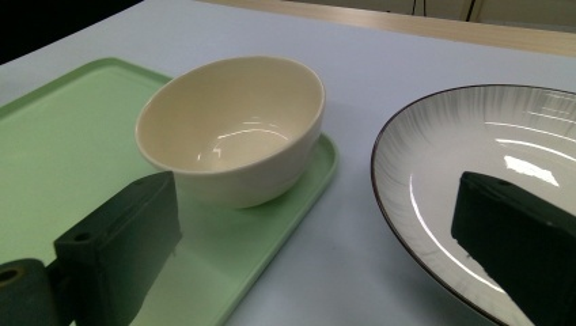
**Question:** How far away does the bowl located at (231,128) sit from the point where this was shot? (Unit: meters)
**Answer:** Approximately 0.251 meters.

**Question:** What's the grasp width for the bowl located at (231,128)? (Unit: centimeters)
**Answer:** About 11.5 centimeters across.

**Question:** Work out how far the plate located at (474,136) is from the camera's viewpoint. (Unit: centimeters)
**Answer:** 21.9 centimeters.

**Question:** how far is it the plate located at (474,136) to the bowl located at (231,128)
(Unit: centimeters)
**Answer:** Looks like 19.0 centimeters.

